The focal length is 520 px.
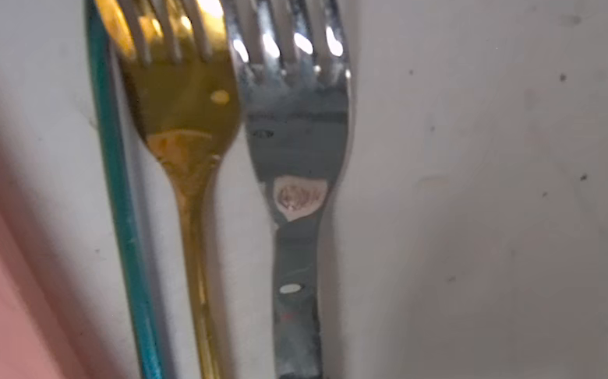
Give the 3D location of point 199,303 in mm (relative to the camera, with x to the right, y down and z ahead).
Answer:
(-24, 26, 128)

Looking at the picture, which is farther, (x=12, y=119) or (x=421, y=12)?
(x=12, y=119)

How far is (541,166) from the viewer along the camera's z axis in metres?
0.108

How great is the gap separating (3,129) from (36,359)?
0.052 m

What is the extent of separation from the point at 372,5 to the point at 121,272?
0.083m

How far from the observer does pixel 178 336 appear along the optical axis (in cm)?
13.3

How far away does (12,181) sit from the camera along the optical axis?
5.64 inches

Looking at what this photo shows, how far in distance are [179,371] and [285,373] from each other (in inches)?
1.06

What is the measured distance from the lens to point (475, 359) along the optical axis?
0.113 m

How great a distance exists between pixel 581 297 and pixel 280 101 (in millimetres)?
78

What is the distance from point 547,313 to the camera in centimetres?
10.8

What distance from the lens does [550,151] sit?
107 mm

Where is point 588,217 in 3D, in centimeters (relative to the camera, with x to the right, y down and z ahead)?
(6.2, 0.5, 10.5)

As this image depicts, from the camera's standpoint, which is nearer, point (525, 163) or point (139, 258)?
point (525, 163)

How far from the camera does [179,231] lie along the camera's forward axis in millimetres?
132

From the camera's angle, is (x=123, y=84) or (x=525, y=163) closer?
(x=525, y=163)

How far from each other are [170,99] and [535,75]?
79 millimetres

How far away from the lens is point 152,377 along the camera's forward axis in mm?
132

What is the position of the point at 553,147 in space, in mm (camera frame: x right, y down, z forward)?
(53, -9, 107)

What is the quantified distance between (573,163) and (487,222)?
0.070 ft

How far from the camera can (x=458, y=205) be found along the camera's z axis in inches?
4.45
